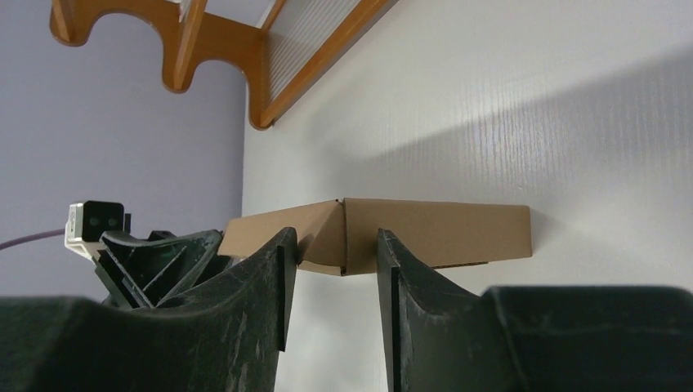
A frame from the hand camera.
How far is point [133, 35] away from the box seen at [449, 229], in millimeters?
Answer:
Looks like 799 millimeters.
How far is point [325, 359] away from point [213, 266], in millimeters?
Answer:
Looks like 195 millimeters.
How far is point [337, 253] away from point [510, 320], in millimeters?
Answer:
Looks like 112 millimeters.
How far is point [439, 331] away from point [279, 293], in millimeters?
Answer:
Looks like 71 millimeters.
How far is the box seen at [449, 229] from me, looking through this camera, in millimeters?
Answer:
Approximately 175 millimeters.
